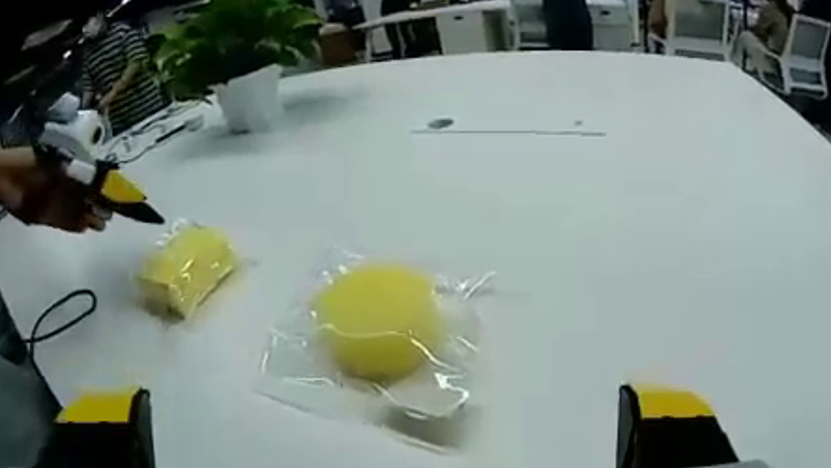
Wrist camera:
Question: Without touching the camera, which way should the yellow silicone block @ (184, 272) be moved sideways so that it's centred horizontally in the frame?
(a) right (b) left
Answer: (a) right

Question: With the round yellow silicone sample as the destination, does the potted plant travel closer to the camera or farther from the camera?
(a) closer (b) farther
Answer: (a) closer

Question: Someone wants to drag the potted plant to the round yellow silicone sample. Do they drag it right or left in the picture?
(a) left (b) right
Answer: (b) right

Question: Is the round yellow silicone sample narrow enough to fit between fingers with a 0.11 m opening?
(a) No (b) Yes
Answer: (b) Yes

